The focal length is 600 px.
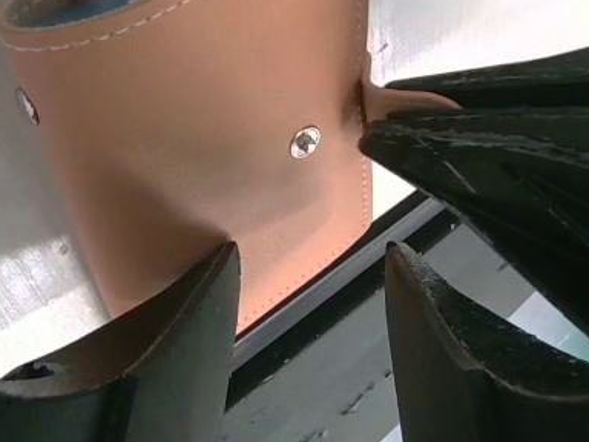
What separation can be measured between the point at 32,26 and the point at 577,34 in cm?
23.7

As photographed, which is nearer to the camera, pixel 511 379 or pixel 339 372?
pixel 511 379

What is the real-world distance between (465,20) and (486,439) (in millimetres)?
166

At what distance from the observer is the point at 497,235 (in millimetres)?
149

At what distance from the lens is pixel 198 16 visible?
0.108 meters

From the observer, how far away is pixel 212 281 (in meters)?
0.115

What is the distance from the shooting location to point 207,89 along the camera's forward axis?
119 mm

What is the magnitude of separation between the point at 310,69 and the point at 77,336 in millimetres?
89

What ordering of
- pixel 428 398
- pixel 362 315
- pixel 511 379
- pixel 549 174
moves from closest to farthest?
pixel 511 379
pixel 428 398
pixel 549 174
pixel 362 315

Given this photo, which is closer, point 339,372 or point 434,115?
point 434,115

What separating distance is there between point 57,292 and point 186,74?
0.211ft

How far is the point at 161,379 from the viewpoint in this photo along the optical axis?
80 millimetres

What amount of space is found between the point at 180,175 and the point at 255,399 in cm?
12.5

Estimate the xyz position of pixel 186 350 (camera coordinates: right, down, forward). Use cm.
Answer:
(-1.6, 2.0, 9.4)

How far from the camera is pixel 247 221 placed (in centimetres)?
15.1

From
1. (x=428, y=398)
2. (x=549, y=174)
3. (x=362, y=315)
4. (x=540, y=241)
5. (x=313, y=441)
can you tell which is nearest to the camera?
(x=428, y=398)

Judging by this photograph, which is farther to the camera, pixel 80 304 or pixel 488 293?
pixel 488 293

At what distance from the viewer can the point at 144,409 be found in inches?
2.85

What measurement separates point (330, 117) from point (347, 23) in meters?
0.024

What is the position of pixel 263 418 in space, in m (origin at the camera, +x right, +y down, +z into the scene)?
(-0.012, 0.076, 0.237)

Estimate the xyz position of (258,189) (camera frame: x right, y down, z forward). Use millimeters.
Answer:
(-9, -8, 147)

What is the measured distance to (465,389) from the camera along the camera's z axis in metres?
0.071

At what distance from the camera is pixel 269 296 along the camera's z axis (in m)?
0.177
